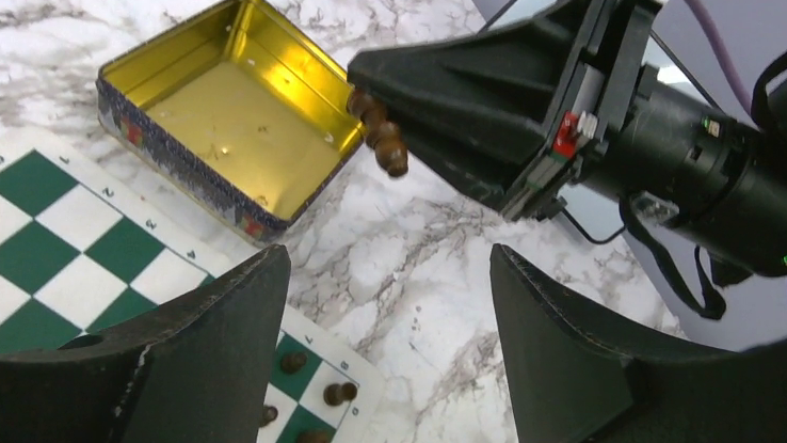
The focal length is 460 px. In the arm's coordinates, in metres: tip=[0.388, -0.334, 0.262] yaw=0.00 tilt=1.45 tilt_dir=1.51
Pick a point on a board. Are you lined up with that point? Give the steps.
Board: at (75, 257)
Spot straight below the gripper: (227, 381)
Error right in the picture ≈ -0.114 m
Error up in the picture ≈ 0.067 m
Picture right, in the arm's axes = (cos(yaw), sin(yaw)) = (cos(0.00), sin(0.00)) = (1.000, 0.000)
Picture up, in the arm's axes = (-sin(yaw), cos(yaw)) = (0.000, 1.000)
Move = error right × picture right + error up × picture up = -0.114 × (1.000, 0.000) + 0.067 × (0.000, 1.000) = (-0.114, 0.067) m
Target = tip + move = (0.388, -0.334) + (-0.114, 0.067) = (0.274, -0.267) m
Distance to move = √((-0.114)² + 0.067²) = 0.132 m
Lined up (within 0.02 m)? 0.132 ≥ 0.02, so no
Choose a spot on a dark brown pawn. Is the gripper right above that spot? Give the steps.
Dark brown pawn: at (382, 138)
Spot straight below the gripper: (227, 381)
Error right in the picture ≈ -0.003 m
Error up in the picture ≈ 0.050 m
Picture right, in the arm's axes = (cos(yaw), sin(yaw)) = (cos(0.00), sin(0.00)) = (1.000, 0.000)
Picture up, in the arm's axes = (-sin(yaw), cos(yaw)) = (0.000, 1.000)
Move = error right × picture right + error up × picture up = -0.003 × (1.000, 0.000) + 0.050 × (0.000, 1.000) = (-0.003, 0.050) m
Target = tip + move = (0.388, -0.334) + (-0.003, 0.050) = (0.385, -0.284) m
Distance to move = √((-0.003)² + 0.050²) = 0.050 m
Lined up (within 0.02 m)? 0.050 ≥ 0.02, so no
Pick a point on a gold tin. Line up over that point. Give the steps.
Gold tin: at (222, 97)
Spot straight below the gripper: (227, 381)
Error right in the picture ≈ -0.055 m
Error up in the picture ≈ 0.233 m
Picture right, in the arm's axes = (cos(yaw), sin(yaw)) = (cos(0.00), sin(0.00)) = (1.000, 0.000)
Picture up, in the arm's axes = (-sin(yaw), cos(yaw)) = (0.000, 1.000)
Move = error right × picture right + error up × picture up = -0.055 × (1.000, 0.000) + 0.233 × (0.000, 1.000) = (-0.055, 0.233) m
Target = tip + move = (0.388, -0.334) + (-0.055, 0.233) = (0.333, -0.101) m
Distance to move = √((-0.055)² + 0.233²) = 0.239 m
Lined up to begin with (within 0.02 m)? 0.239 ≥ 0.02, so no
